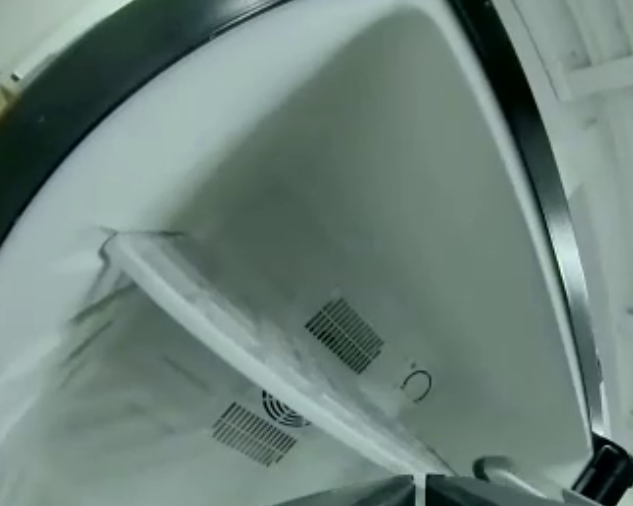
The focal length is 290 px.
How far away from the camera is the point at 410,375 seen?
335 millimetres

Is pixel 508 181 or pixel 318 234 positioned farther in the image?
pixel 318 234

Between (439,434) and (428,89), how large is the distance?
36.3cm

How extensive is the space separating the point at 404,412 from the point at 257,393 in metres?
0.193

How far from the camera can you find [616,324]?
153.3 cm

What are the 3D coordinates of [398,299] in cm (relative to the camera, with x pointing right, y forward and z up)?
(8.6, 30.4, -4.7)

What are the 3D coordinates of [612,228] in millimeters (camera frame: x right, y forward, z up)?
(1884, 1358, 303)

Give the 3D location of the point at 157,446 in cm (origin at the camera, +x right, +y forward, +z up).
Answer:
(-17.7, 26.5, -18.1)

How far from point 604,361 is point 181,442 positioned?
10.691ft

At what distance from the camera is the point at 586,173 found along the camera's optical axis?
4.141ft

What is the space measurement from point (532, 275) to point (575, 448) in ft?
0.763

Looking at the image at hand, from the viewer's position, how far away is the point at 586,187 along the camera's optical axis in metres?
1.278

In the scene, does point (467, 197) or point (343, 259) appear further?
point (343, 259)

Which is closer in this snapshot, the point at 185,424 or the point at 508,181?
the point at 508,181

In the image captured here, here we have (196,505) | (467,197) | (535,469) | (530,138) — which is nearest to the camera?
(530,138)

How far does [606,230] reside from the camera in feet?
4.432

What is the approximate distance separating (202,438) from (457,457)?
11.38 inches

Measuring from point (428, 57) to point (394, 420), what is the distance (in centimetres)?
37.6

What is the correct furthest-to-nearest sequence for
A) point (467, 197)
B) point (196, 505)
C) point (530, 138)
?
1. point (196, 505)
2. point (467, 197)
3. point (530, 138)

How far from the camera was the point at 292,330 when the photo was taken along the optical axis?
0.968ft

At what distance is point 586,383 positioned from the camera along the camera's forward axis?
0.129 m

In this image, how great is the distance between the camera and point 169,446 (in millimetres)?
268

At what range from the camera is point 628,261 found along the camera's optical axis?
4.618 ft
